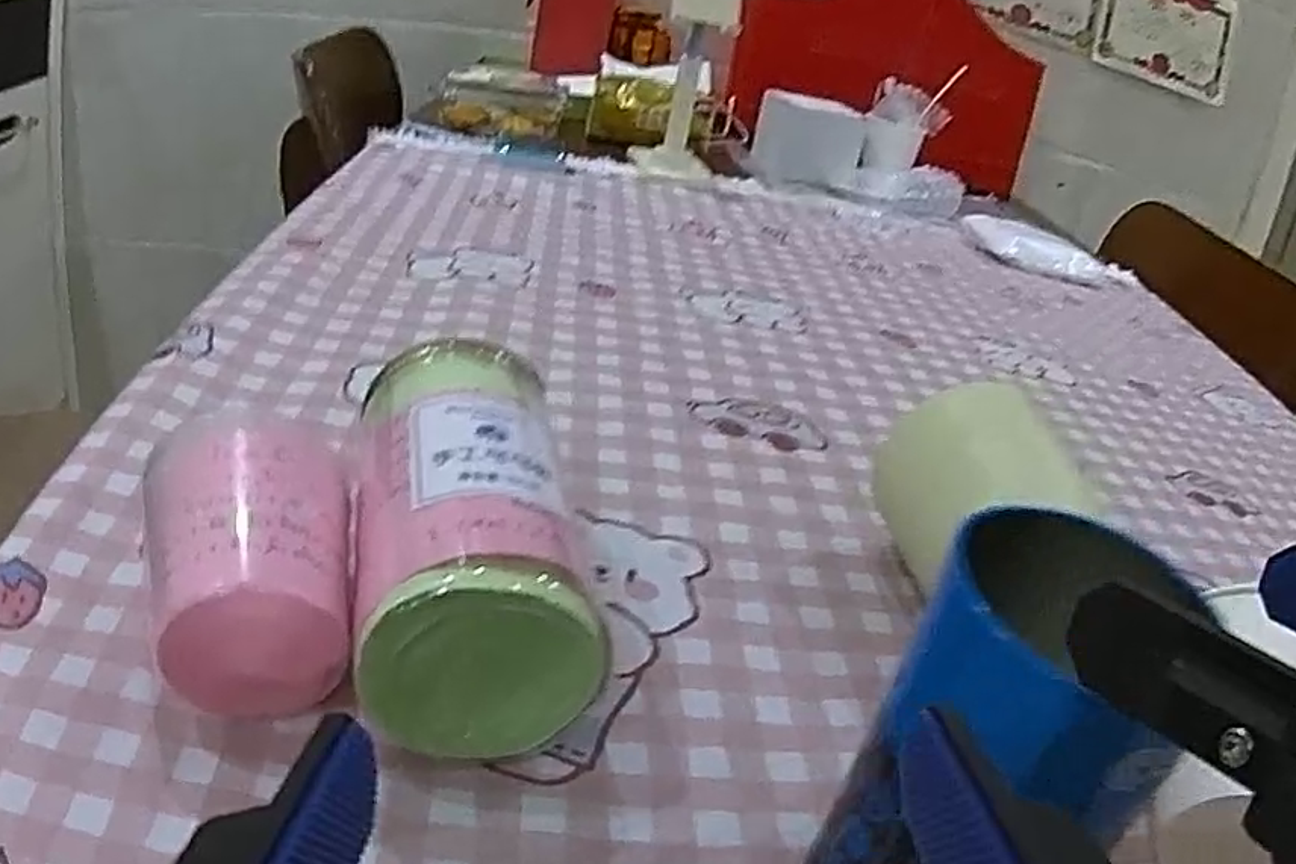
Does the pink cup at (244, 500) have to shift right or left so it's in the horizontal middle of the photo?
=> right
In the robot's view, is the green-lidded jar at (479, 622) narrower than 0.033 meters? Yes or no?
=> no
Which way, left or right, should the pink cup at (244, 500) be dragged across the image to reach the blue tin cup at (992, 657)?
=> right
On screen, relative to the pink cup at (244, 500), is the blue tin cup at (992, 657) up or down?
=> down
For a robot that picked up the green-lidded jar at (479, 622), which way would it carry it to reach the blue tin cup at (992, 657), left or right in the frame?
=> right
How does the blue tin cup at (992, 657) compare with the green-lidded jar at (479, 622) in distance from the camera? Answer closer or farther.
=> closer
